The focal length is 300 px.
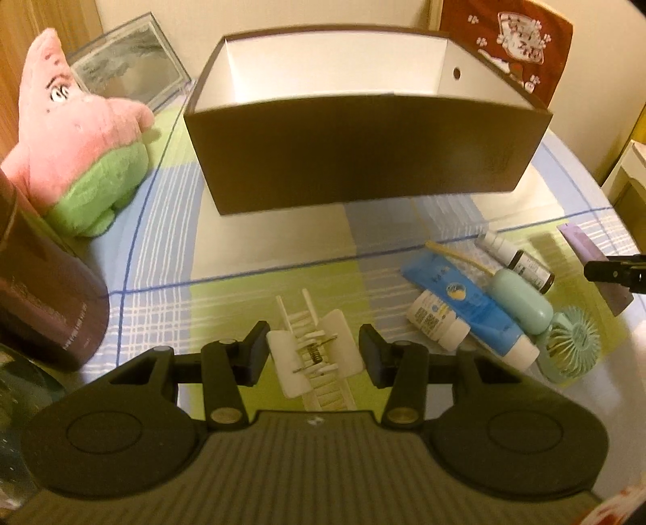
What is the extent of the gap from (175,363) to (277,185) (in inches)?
7.92

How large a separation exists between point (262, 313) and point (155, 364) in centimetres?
15.7

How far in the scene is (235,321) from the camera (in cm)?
23.1

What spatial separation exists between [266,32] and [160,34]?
0.228 metres

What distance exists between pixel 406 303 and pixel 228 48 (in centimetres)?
39.6

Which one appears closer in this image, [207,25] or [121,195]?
[121,195]

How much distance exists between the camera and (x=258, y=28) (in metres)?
0.434

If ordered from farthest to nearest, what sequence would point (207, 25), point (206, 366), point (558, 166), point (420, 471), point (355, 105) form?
point (207, 25), point (558, 166), point (355, 105), point (206, 366), point (420, 471)

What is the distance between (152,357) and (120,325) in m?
0.188

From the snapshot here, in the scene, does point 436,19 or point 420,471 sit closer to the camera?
point 420,471

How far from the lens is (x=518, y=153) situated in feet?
0.822

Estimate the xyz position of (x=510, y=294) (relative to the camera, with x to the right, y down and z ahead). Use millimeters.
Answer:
(161, 30, 211)

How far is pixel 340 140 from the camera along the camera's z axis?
0.748 feet

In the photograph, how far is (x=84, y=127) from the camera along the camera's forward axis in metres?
0.199

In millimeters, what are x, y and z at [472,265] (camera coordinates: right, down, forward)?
(140, 6, 243)

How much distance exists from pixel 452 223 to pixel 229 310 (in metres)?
0.226

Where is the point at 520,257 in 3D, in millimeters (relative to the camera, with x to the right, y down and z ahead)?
(192, -1, 235)

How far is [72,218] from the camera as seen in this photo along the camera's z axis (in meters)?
0.221

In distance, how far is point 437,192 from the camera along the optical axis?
0.970 feet

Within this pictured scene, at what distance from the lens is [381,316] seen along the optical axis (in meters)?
0.232

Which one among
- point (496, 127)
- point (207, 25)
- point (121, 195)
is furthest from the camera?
point (207, 25)

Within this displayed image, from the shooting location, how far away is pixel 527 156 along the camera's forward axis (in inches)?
10.05
